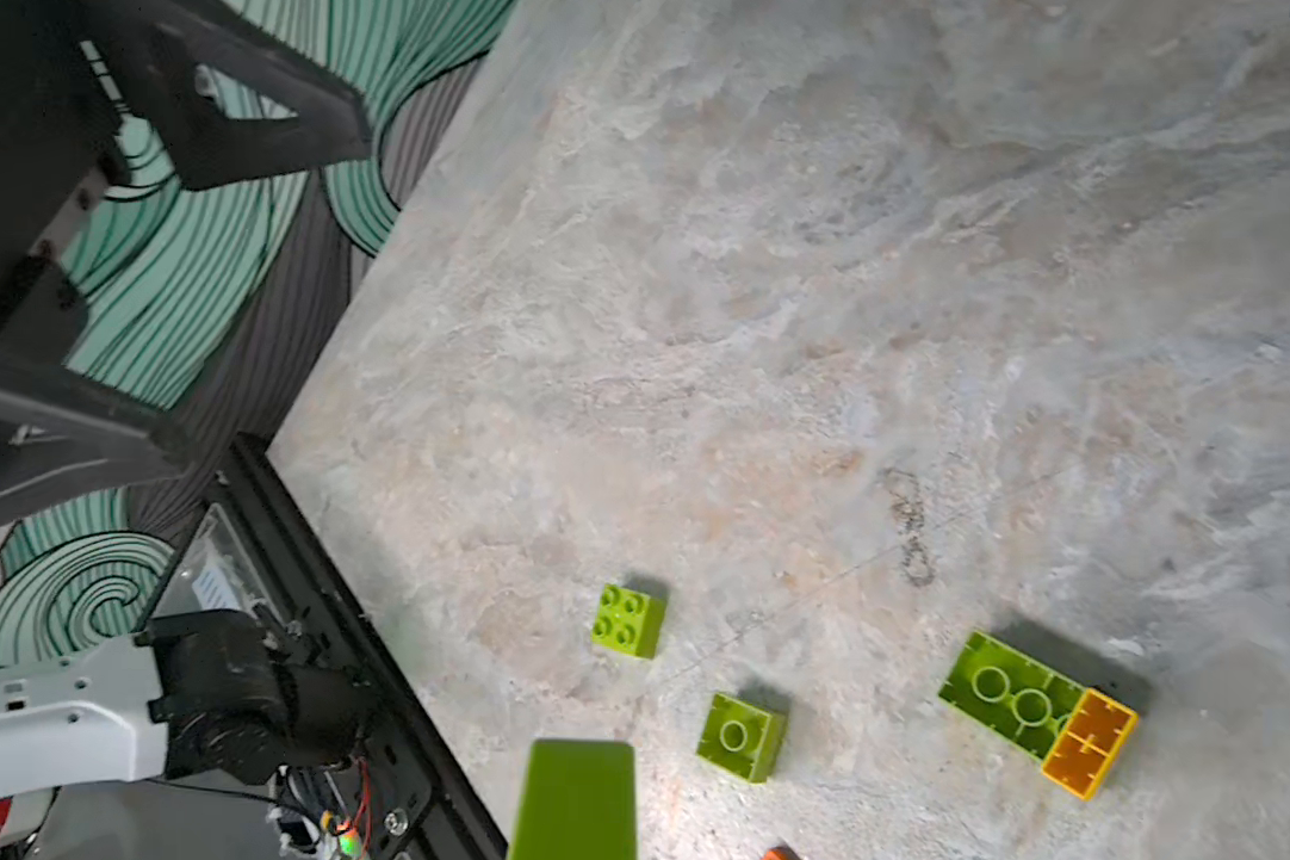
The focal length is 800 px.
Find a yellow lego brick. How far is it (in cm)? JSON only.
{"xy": [1096, 732], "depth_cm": 30.1}
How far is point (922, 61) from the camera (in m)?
0.400
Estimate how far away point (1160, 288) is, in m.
0.324
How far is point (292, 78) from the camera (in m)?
0.212
